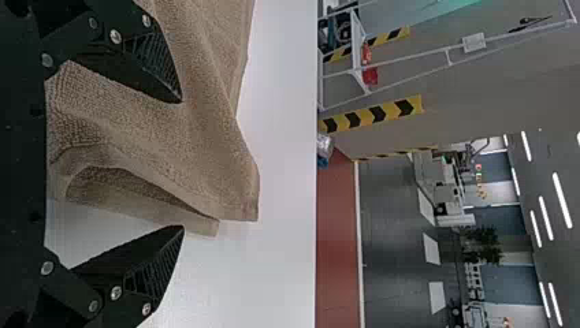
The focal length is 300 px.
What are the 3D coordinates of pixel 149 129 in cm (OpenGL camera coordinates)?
(-10.9, 2.5, -22.2)

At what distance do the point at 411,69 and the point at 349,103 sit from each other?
1.601 ft

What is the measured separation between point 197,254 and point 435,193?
8433mm

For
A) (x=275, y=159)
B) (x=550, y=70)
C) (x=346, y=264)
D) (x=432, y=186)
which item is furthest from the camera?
(x=432, y=186)

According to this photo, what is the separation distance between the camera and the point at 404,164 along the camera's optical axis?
5.505 metres

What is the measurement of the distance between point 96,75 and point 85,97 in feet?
0.057

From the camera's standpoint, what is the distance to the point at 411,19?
2.261 metres

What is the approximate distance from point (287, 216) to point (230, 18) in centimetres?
23.9

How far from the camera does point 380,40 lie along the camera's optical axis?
7.590 feet

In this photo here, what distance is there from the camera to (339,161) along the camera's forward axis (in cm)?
280.4

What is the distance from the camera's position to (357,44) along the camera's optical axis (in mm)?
2093

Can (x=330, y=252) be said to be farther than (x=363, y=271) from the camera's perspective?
No

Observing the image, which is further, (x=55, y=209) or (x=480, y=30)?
(x=480, y=30)

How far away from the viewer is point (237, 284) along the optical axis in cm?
28.3

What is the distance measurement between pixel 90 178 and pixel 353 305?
2.723m

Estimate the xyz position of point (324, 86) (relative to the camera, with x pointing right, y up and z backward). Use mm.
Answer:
(253, 633, -2471)

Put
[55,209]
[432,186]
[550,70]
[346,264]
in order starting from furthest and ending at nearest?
[432,186] → [346,264] → [550,70] → [55,209]

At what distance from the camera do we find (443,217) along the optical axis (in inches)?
318.15

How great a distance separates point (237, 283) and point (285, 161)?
164mm

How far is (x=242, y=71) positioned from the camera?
1.100 feet

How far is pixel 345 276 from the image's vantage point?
249.4cm

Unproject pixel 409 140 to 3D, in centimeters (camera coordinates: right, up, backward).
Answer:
(95.7, 18.9, -246.1)
